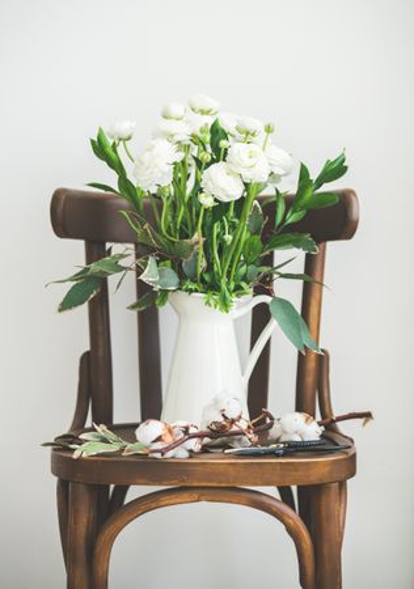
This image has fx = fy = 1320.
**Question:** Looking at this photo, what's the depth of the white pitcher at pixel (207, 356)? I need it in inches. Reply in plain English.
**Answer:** From where the picture was taken, the white pitcher at pixel (207, 356) is about 71.6 in away.

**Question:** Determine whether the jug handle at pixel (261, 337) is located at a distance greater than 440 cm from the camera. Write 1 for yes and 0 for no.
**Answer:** 0

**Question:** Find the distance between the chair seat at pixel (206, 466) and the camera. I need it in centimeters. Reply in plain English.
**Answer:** In camera coordinates, the chair seat at pixel (206, 466) has a depth of 162.7 cm.

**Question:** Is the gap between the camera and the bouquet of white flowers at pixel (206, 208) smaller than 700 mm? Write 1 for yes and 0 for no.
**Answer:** 0

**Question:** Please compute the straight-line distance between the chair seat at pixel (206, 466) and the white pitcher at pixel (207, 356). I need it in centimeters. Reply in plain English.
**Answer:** The direct distance between the chair seat at pixel (206, 466) and the white pitcher at pixel (207, 356) works out to 23.0 cm.

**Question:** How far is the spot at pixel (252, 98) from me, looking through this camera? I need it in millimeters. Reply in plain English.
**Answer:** The spot at pixel (252, 98) appears at a camera distance of 2216 mm.

